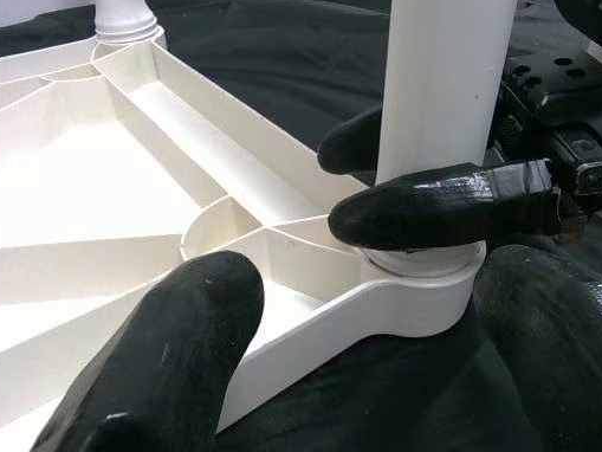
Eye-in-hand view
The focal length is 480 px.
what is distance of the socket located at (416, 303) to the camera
175 millimetres.
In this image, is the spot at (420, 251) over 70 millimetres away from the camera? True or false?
True.
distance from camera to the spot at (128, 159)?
297 millimetres.
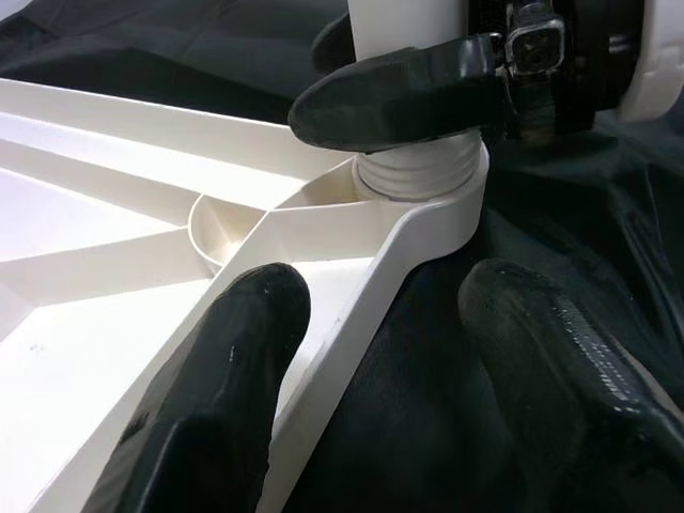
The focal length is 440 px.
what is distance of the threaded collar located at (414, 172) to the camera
148 millimetres.
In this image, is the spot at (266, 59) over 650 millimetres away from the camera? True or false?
False.
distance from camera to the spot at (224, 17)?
355 millimetres.
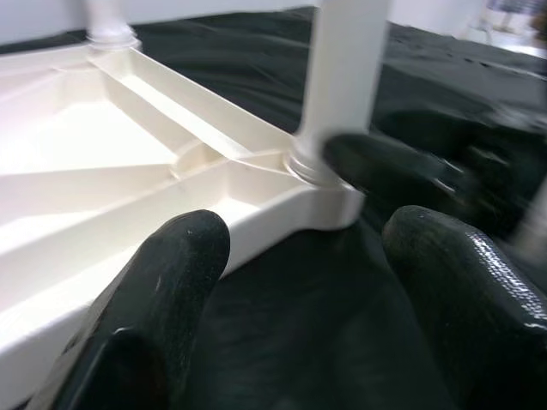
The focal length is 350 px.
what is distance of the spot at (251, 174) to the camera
209 millimetres.
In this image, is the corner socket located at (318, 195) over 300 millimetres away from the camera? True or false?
False.
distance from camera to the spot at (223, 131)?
281 millimetres.
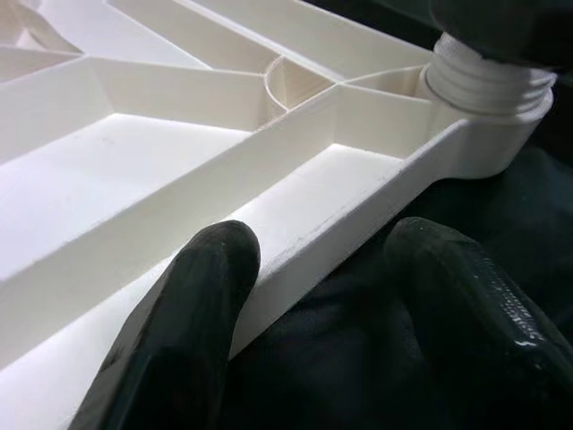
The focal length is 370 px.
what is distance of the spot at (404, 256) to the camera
87 millimetres.
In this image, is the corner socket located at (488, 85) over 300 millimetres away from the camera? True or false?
False.
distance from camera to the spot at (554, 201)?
155 millimetres.
